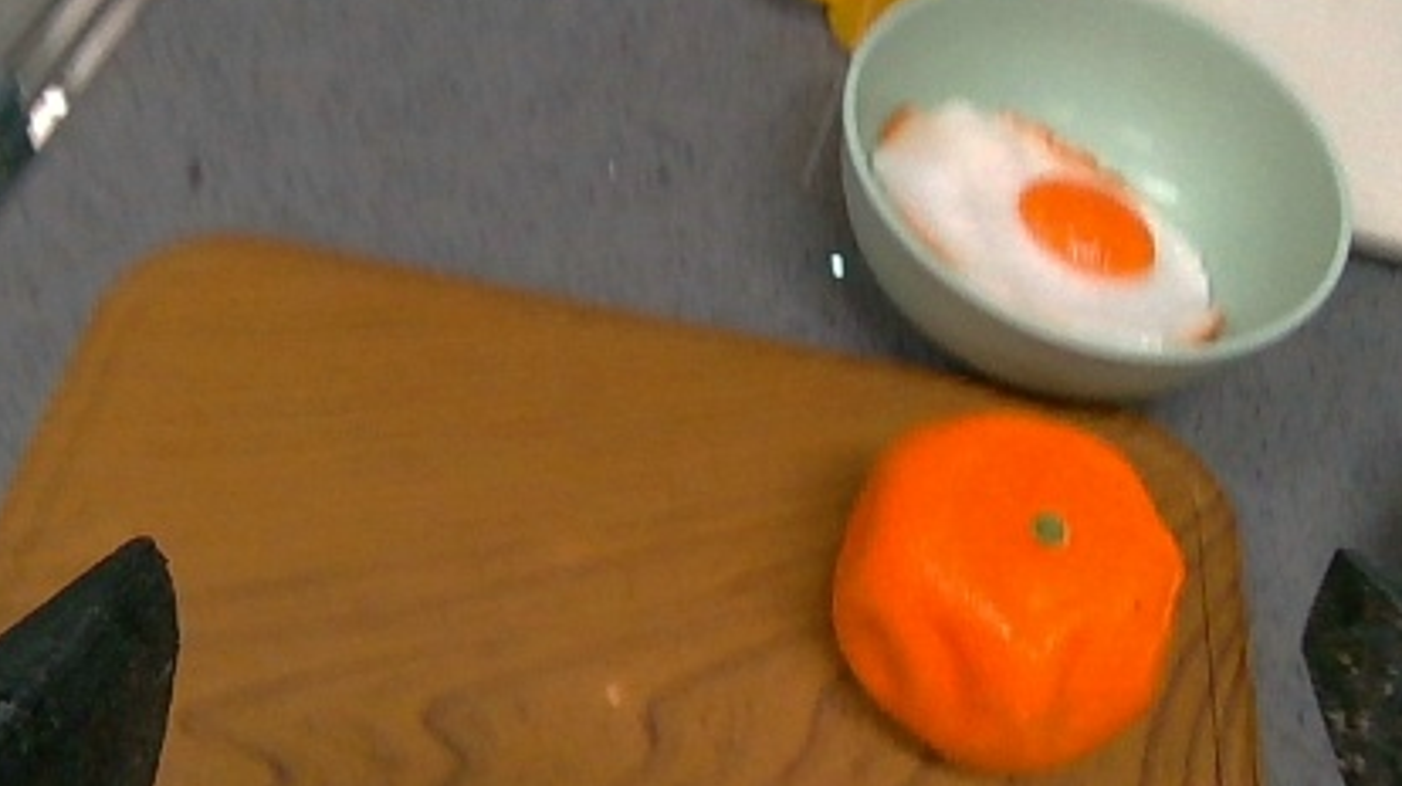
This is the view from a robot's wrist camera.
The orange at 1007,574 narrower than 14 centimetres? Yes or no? Yes.
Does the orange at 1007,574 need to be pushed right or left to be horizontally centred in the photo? Left.
